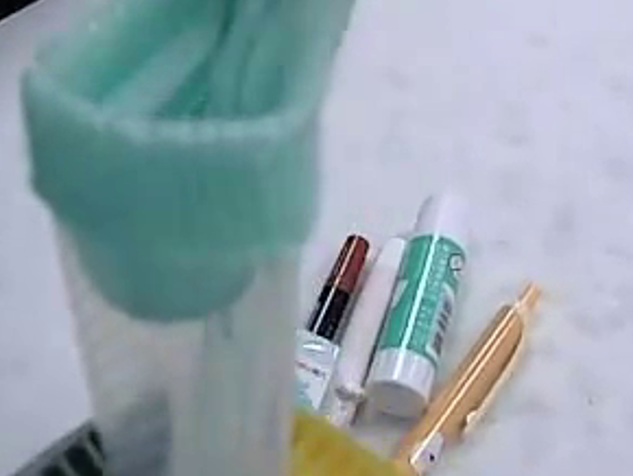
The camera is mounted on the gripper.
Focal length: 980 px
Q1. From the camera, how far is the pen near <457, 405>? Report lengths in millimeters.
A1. about 302 mm

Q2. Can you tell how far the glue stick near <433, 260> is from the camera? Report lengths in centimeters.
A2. about 32.8 cm

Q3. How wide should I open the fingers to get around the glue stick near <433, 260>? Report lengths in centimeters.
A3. about 2.0 cm

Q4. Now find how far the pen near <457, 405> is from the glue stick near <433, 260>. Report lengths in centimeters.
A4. about 5.1 cm

